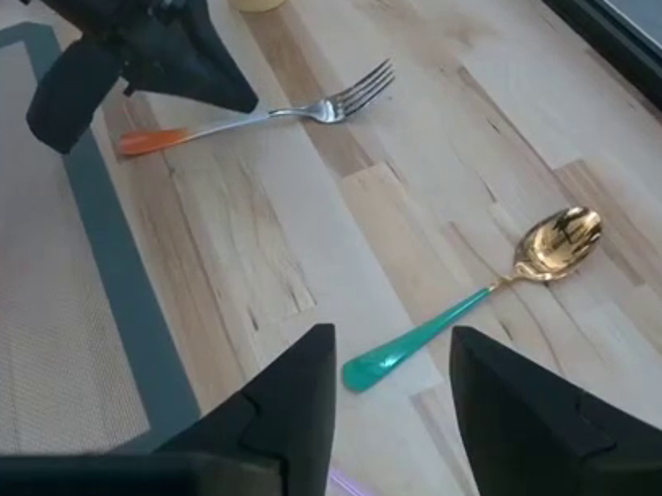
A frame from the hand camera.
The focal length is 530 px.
the teal handle seen at x=474, y=304 depth along approach from the gripper tips: 17 centimetres
the teal handle seen at x=474, y=304 left or right of hand: right
